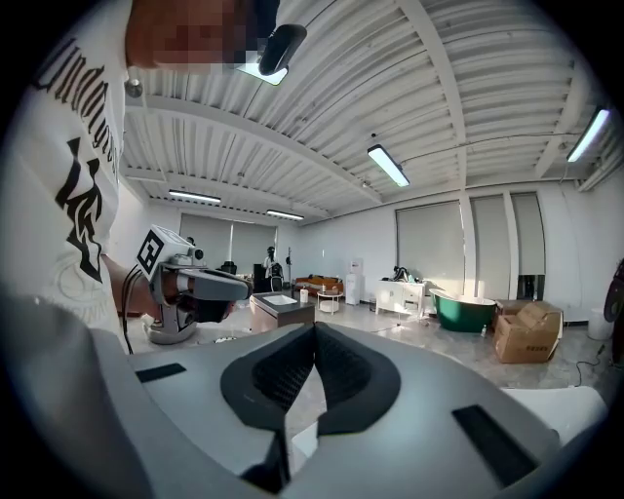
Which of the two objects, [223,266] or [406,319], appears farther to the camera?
[223,266]

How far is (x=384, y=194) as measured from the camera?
3529 mm

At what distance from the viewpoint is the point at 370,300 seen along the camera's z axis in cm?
366.1

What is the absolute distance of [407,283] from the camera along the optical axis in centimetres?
277.4

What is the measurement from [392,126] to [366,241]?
3126mm

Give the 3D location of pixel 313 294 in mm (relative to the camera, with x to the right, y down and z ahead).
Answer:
(-24, 1567, 5029)

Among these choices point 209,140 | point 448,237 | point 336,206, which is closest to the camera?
point 209,140

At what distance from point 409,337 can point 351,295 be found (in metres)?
2.189

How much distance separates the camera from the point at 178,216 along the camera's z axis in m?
3.805

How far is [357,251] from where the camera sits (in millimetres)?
4426

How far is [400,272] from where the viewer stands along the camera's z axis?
3.063 meters

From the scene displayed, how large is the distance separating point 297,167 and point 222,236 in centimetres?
381.2

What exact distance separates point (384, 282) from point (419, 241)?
1.374 m

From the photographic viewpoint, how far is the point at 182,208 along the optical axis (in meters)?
3.803

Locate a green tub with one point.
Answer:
(466, 312)

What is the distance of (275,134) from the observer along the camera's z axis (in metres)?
1.646

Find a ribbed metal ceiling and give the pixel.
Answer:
[487,78]

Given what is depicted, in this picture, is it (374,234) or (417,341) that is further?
(374,234)

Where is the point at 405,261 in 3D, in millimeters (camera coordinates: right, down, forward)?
(2315, 295, 3407)
